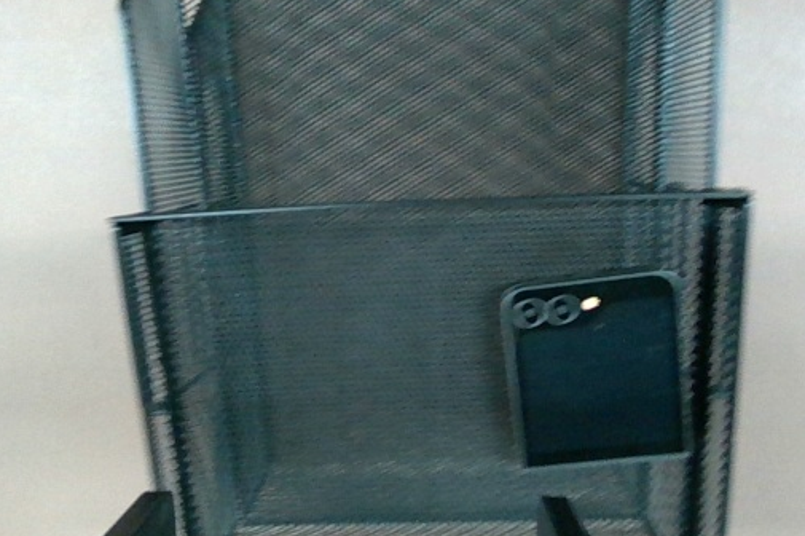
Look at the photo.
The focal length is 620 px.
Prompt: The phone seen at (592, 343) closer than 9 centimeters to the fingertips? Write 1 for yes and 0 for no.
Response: 0

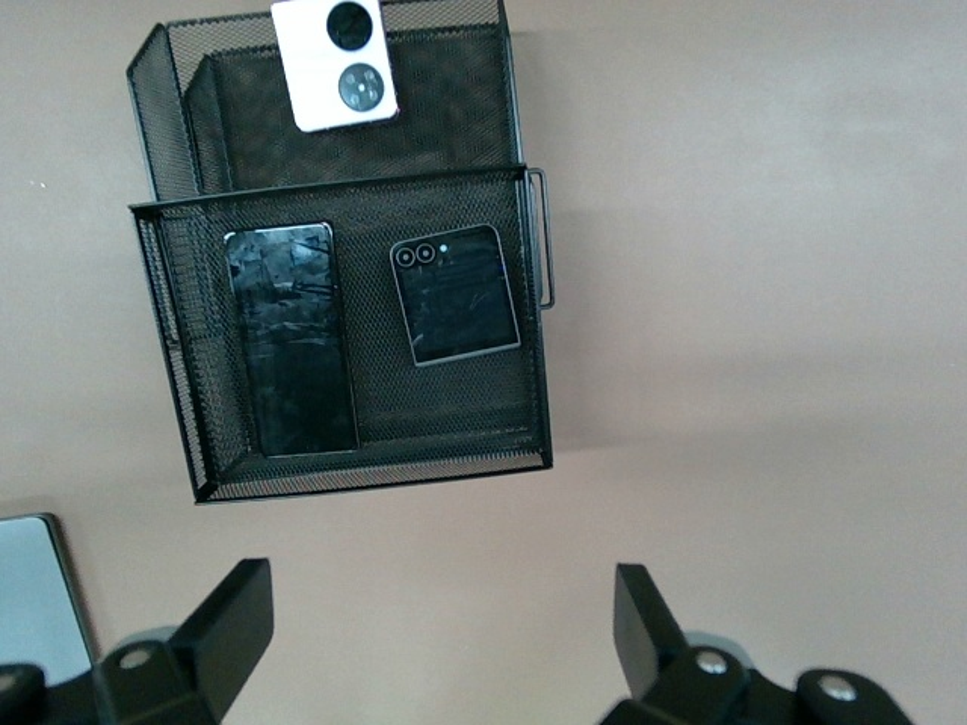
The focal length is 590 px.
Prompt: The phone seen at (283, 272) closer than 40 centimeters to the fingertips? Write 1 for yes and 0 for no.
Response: 1

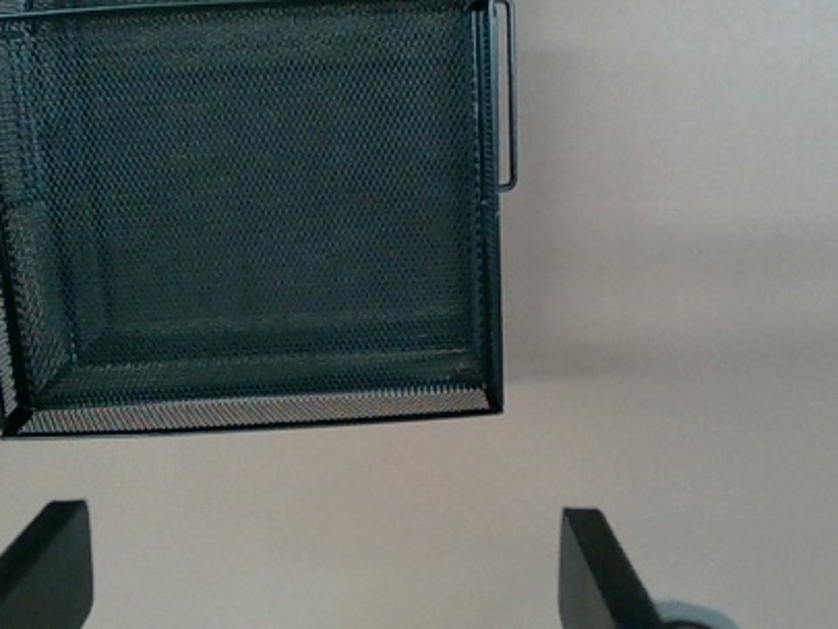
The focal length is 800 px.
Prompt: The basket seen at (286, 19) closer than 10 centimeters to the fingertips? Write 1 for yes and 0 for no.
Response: 0

